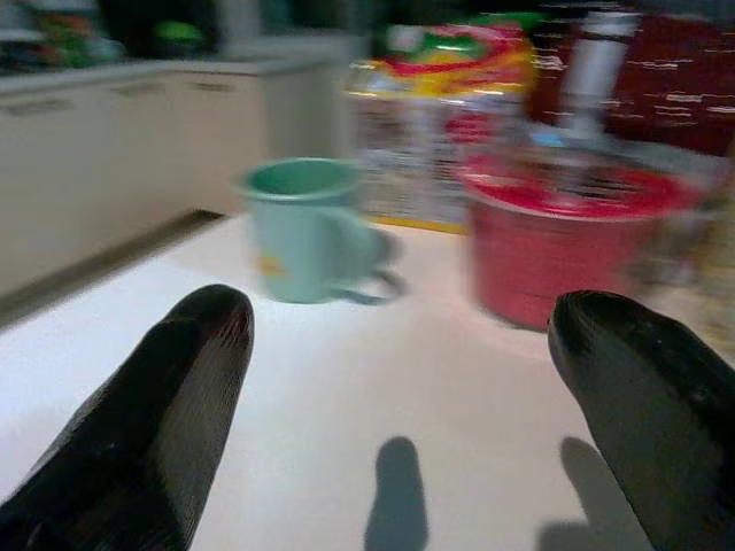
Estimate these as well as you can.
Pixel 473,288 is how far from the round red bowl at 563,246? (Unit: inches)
3.0 inches
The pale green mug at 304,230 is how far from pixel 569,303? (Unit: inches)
8.3 inches
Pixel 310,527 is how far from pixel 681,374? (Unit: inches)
6.1 inches
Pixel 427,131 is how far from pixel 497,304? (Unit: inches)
6.3 inches
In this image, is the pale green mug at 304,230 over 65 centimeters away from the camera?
no
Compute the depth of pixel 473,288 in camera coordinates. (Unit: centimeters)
30.5 centimeters
